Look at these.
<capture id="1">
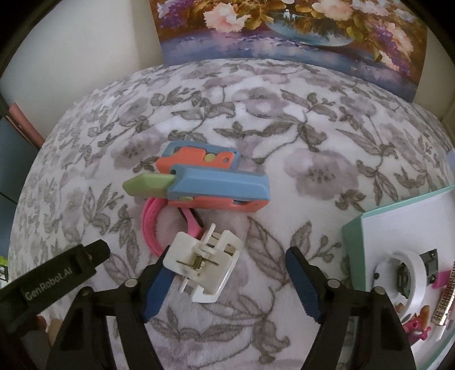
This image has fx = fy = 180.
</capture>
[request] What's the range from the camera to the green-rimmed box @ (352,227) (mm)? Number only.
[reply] 105
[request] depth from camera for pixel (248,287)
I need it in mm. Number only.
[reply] 119
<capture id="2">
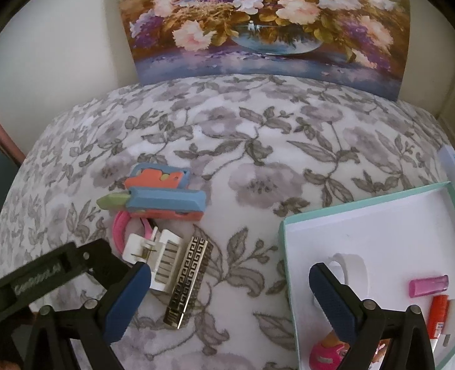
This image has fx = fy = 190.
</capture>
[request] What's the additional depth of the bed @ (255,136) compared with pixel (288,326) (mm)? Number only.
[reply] 113
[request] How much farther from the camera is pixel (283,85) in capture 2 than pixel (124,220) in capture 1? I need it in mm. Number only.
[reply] 147
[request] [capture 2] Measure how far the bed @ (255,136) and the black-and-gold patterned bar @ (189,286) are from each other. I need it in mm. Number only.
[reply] 184
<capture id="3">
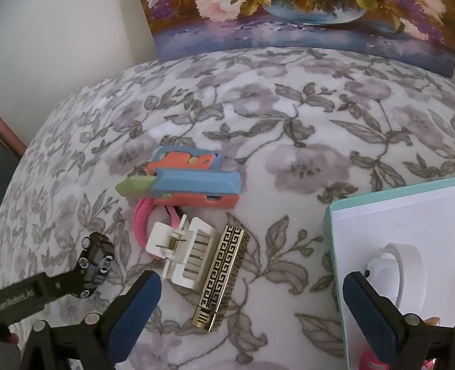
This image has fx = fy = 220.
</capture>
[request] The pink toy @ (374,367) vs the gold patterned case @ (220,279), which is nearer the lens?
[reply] pink toy
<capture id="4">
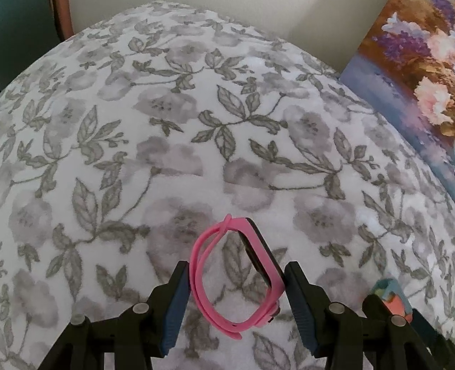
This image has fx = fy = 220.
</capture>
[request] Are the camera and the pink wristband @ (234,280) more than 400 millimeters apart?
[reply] Nope
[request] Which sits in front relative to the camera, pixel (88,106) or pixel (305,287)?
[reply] pixel (305,287)
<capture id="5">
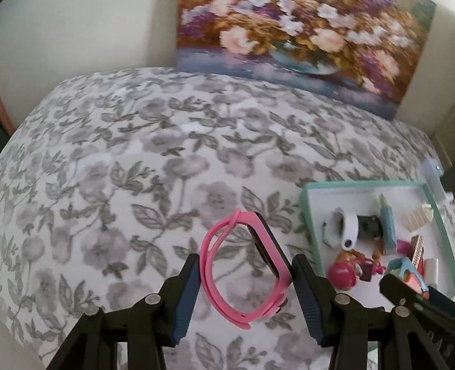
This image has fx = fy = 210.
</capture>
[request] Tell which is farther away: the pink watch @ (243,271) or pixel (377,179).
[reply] pixel (377,179)
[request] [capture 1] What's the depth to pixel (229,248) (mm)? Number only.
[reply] 116
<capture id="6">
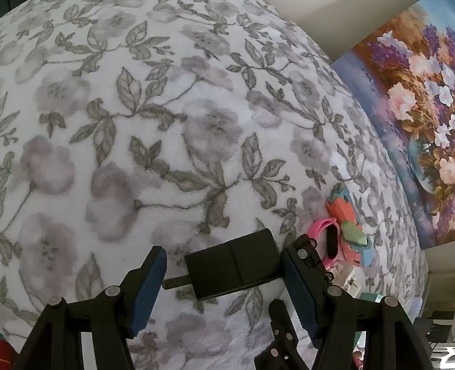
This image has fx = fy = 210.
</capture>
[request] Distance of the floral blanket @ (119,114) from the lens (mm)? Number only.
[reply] 168
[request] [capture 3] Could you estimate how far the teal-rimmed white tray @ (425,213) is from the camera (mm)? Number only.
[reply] 132
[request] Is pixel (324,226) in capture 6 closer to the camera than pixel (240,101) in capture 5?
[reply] Yep
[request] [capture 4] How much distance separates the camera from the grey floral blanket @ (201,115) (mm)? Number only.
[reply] 229
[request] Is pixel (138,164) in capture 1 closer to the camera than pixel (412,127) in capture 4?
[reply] Yep
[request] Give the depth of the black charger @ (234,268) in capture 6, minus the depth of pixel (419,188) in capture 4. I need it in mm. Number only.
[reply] -141
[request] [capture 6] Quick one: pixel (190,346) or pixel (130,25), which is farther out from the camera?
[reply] pixel (130,25)
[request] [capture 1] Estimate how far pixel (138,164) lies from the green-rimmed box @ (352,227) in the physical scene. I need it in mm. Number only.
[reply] 217
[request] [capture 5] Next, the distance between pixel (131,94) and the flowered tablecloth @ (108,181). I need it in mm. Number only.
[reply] 248
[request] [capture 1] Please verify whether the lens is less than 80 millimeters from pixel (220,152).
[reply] Nope
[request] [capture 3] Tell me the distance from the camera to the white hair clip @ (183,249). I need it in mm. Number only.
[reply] 133
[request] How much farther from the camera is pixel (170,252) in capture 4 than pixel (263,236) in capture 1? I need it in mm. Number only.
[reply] 32
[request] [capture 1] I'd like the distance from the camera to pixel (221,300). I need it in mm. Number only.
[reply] 117
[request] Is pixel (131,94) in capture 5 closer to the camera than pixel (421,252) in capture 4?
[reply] Nope
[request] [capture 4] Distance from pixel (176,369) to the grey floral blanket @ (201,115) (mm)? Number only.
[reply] 243
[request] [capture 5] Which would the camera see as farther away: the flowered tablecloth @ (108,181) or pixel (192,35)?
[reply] pixel (192,35)
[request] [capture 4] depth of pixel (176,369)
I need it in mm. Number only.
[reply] 123
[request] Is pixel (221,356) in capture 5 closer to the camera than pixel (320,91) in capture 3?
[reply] Yep
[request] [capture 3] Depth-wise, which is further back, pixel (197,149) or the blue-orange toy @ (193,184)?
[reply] pixel (197,149)
